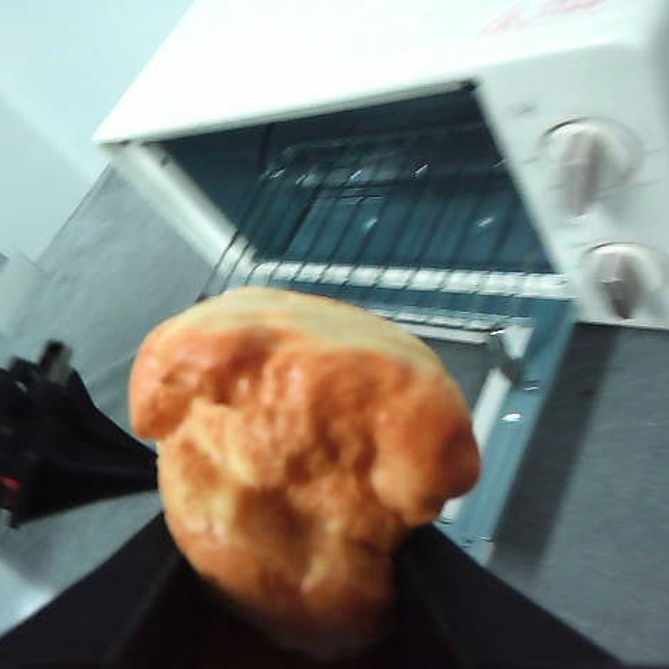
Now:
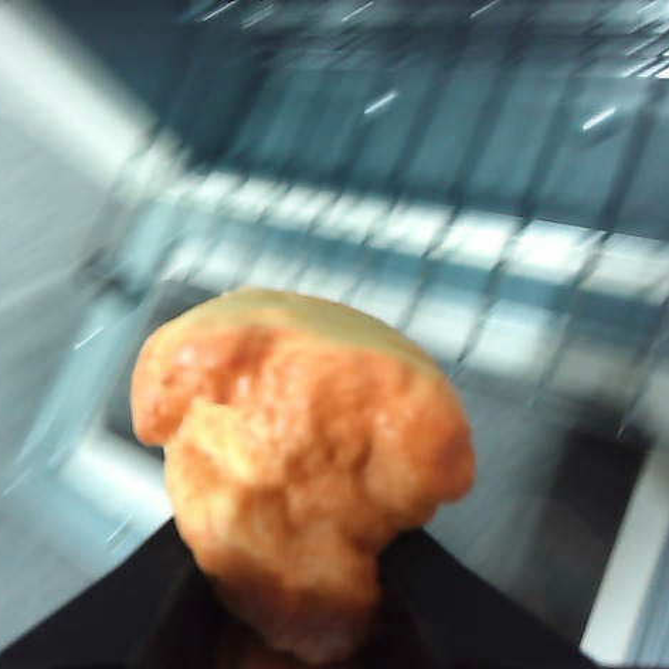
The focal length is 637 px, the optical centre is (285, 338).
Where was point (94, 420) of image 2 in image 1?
hidden
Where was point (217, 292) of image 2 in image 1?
hidden
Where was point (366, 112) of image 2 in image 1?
[368, 228]
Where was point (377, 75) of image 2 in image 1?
[376, 208]
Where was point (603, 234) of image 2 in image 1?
[487, 272]
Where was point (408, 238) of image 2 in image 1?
[389, 286]
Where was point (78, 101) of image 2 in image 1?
[208, 218]
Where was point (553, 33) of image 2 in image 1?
[468, 181]
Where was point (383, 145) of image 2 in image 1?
[377, 242]
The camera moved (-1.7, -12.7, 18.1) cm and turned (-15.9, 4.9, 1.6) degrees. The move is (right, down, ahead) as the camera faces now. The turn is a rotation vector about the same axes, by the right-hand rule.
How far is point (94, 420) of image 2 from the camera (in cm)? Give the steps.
In image 1: hidden, so can't triangulate
Estimated depth ≈ 37.0 cm
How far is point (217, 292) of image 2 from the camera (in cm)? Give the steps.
In image 1: hidden, so can't triangulate
Estimated depth ≈ 33.9 cm
